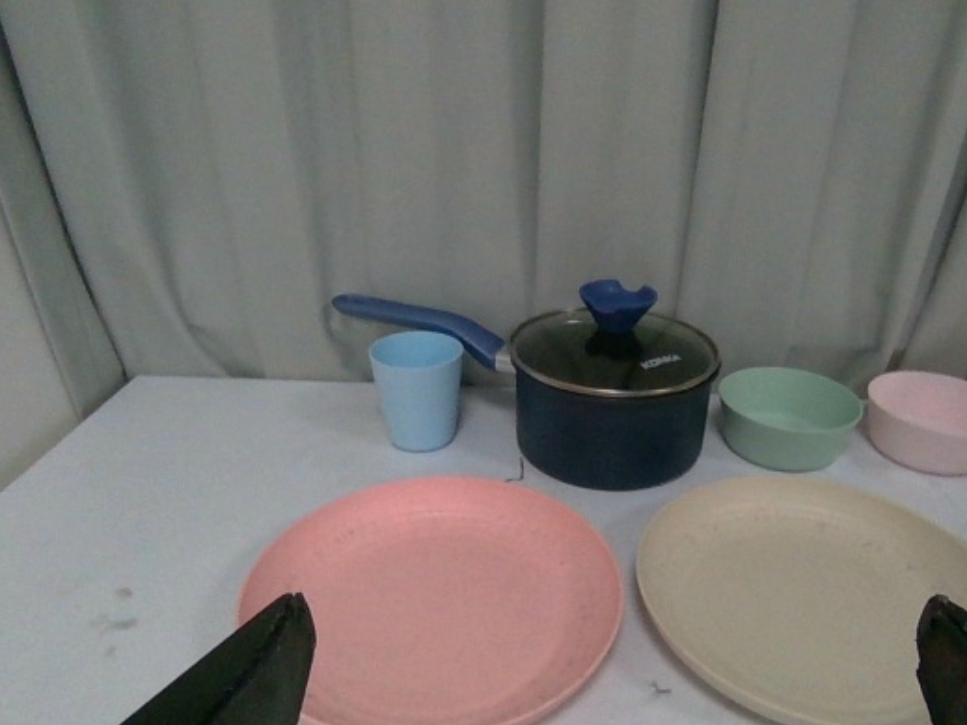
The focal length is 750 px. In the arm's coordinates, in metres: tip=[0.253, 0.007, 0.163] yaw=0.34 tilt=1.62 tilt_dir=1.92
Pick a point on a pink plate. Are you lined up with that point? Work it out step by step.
Pink plate: pixel (464, 597)
Where the gripper would land, going straight down: below the image
Gap right in the image ≈ -0.042 m
Gap up in the image ≈ 0.292 m
Image right, in the arm's axes = (cos(yaw), sin(yaw)) = (cos(0.34), sin(0.34)) = (0.943, 0.333)
Image up, in the arm's axes = (-sin(yaw), cos(yaw)) = (-0.333, 0.943)
Move = gap right * image right + gap up * image up = -0.042 * (0.943, 0.333) + 0.292 * (-0.333, 0.943) = (-0.137, 0.261) m
Target = tip + move = (0.253, 0.007) + (-0.137, 0.261) = (0.116, 0.268) m
Length of the move = sqrt((-0.137)^2 + 0.261^2) = 0.295 m
Lined up (within 0.02 m)? 0.295 >= 0.02, so no
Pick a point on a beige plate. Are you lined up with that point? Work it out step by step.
Beige plate: pixel (787, 588)
Where the gripper would land, going straight down: below the image
Gap right in the image ≈ 0.165 m
Gap up in the image ≈ 0.303 m
Image right, in the arm's axes = (cos(yaw), sin(yaw)) = (cos(0.34), sin(0.34)) = (0.943, 0.333)
Image up, in the arm's axes = (-sin(yaw), cos(yaw)) = (-0.333, 0.943)
Move = gap right * image right + gap up * image up = 0.165 * (0.943, 0.333) + 0.303 * (-0.333, 0.943) = (0.055, 0.341) m
Target = tip + move = (0.253, 0.007) + (0.055, 0.341) = (0.308, 0.348) m
Length of the move = sqrt(0.055^2 + 0.341^2) = 0.345 m
Lined up (within 0.02 m)? 0.345 >= 0.02, so no
